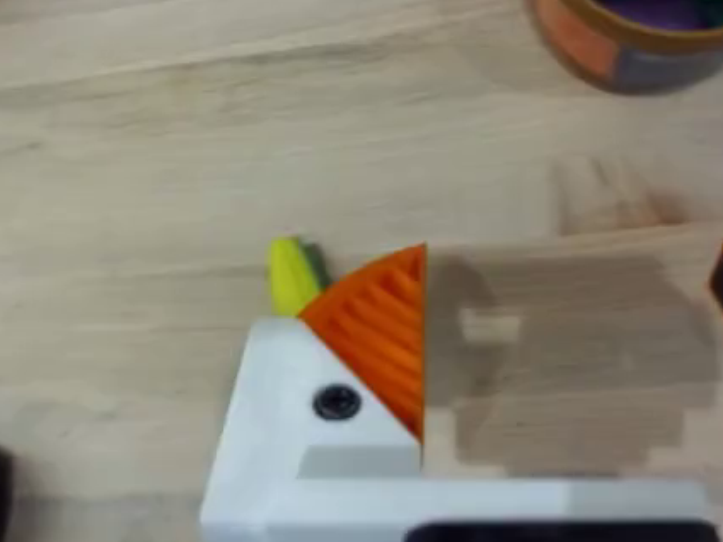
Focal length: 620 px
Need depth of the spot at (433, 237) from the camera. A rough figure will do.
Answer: Around 39cm
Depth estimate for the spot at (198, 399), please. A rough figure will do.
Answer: Around 40cm
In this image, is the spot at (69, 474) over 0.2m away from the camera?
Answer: Yes
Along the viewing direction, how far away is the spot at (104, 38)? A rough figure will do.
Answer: Around 46cm
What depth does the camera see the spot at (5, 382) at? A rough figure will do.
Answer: Around 42cm
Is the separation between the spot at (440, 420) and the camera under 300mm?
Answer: No
